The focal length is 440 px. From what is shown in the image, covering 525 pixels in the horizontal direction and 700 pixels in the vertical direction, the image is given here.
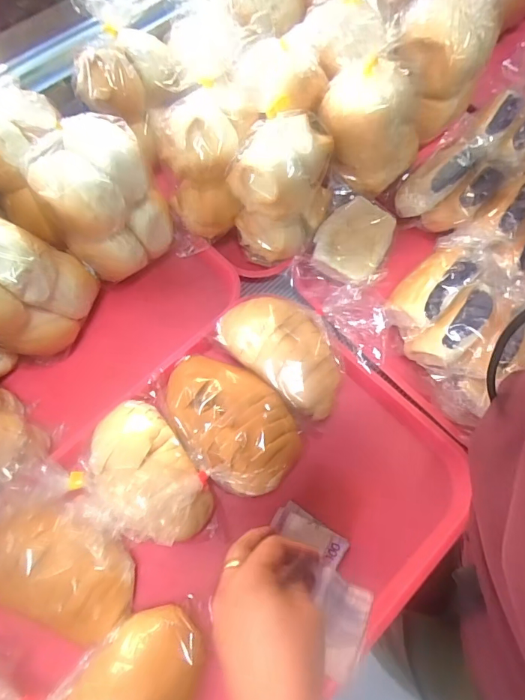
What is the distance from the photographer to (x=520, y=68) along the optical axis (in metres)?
0.50

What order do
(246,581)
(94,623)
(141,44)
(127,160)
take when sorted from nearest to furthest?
(246,581) → (94,623) → (127,160) → (141,44)

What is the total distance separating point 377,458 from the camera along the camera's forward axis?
420 mm

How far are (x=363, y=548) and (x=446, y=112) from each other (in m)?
0.50

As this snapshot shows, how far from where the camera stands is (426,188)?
46.8 centimetres

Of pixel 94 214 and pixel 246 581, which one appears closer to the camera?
pixel 246 581

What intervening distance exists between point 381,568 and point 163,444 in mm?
215

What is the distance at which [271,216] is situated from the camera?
1.414ft

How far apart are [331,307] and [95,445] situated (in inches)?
10.21

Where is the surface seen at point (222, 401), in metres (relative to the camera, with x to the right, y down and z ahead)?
(-0.035, 0.045, 0.381)

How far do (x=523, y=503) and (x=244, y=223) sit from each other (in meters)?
0.36

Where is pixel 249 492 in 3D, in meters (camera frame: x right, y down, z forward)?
(-0.011, 0.123, 0.378)

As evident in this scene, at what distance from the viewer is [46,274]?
0.40m

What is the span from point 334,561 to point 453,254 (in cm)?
30.8

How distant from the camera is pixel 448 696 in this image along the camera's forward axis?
0.37 meters

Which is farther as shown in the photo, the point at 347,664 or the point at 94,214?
the point at 94,214

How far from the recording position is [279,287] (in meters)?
0.49

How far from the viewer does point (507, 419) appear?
0.921ft

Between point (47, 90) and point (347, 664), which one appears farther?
point (47, 90)

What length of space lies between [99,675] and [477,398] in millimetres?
381

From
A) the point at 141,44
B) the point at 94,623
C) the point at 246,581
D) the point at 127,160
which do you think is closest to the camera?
the point at 246,581

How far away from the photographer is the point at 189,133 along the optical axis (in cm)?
41.9

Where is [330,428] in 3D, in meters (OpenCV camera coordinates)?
(0.068, 0.078, 0.433)
